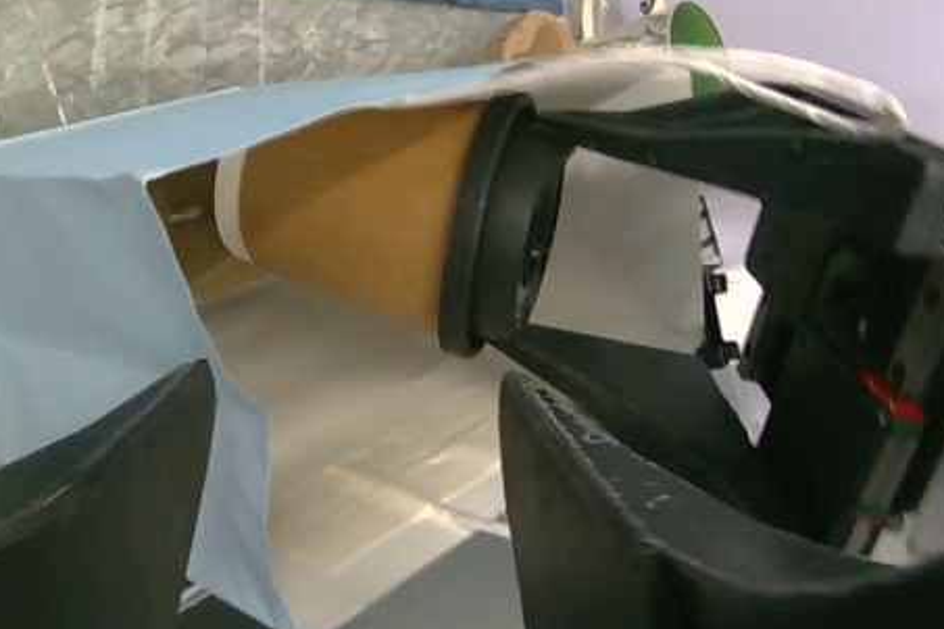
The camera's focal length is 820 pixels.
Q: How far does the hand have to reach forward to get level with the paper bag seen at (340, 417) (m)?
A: About 0.077 m
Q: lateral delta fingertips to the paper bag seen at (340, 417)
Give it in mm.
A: 13 mm left
